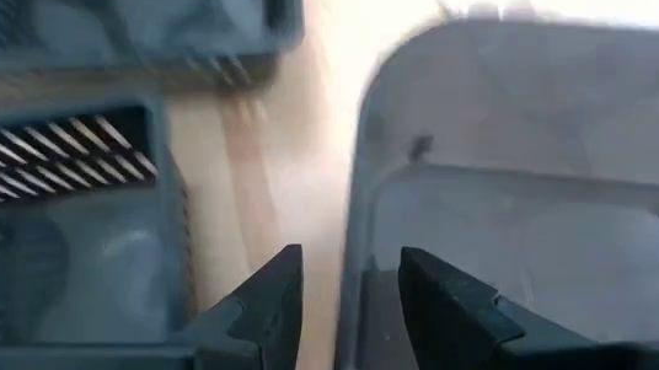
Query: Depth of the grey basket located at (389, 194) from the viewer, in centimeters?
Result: 15.8
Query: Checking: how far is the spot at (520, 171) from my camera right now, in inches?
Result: 6.3
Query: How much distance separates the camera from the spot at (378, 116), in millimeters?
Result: 164
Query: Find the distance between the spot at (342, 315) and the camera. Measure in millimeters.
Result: 148
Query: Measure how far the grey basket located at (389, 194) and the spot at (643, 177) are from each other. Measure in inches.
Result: 4.0
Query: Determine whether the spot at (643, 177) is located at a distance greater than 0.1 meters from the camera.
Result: yes
